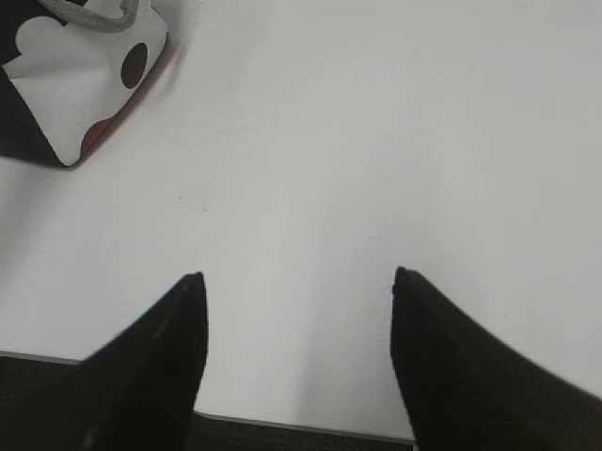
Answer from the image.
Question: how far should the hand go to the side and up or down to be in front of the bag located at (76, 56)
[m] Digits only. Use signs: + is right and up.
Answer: -0.184, 0.027

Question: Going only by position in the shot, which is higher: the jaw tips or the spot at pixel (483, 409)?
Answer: the jaw tips

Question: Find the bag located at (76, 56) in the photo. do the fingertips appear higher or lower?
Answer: lower

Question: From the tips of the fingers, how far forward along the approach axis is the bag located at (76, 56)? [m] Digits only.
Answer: 0.322

